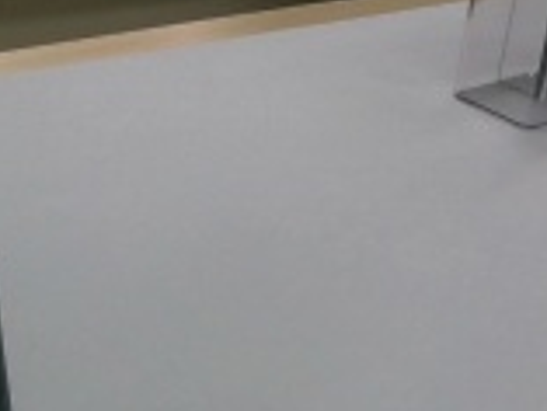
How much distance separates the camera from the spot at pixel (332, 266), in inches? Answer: 11.5 in
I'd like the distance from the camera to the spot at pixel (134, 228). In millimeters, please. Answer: 309 mm
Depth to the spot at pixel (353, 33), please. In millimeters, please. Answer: 544 mm
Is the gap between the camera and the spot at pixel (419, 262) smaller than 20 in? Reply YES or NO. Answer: YES
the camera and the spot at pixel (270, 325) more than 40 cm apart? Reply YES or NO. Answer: NO
